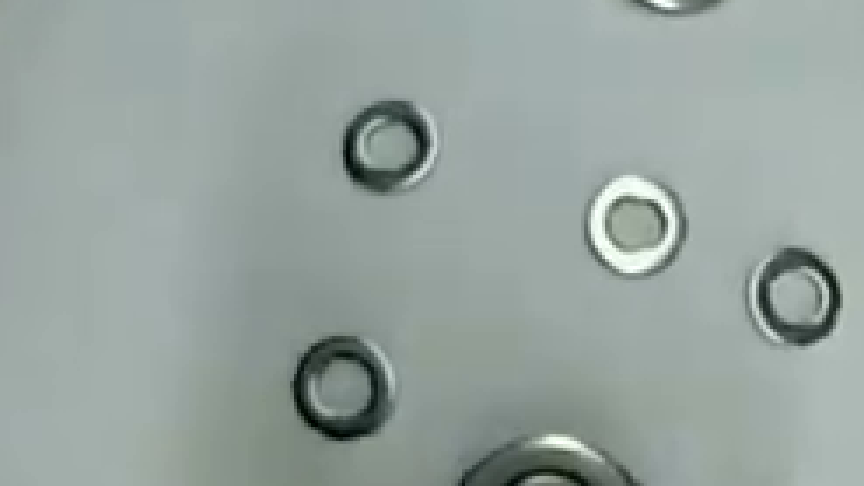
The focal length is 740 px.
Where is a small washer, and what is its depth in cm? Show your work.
Position in the image: (348, 424)
Endpoints: (344, 337), (344, 438)
Span in the image = 438 − 337 = 101 px
Real span ≈ 1.9 cm
Distance = focal length × real span / span in the image = 740 × 1.9 / 101 = 13.9 cm
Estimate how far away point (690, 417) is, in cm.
12.7
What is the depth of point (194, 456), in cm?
12.7
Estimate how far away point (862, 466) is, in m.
0.12
